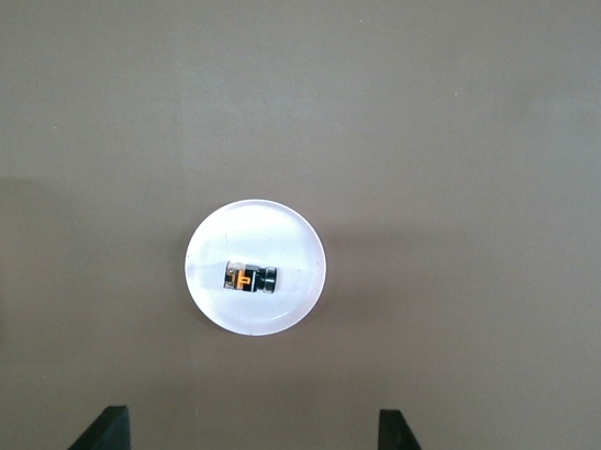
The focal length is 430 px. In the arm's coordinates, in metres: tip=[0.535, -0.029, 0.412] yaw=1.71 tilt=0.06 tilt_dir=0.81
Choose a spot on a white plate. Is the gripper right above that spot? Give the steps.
White plate: at (259, 233)
Spot straight below the gripper: (262, 258)
Offset right in the picture ≈ -0.002 m
Offset up in the picture ≈ 0.036 m
Picture right, in the arm's axes = (cos(yaw), sin(yaw)) = (cos(1.71), sin(1.71)) = (-0.139, 0.990)
Picture up, in the arm's axes = (-sin(yaw), cos(yaw)) = (-0.990, -0.139)
Move = offset right × picture right + offset up × picture up = -0.002 × (-0.139, 0.990) + 0.036 × (-0.990, -0.139) = (-0.035, -0.007) m
New position = tip + move = (0.535, -0.029) + (-0.035, -0.007) = (0.500, -0.036) m
Length of the move = √((-0.035)² + (-0.007)²) = 0.036 m
Lined up (within 0.02 m)? 0.036 ≥ 0.02, so no
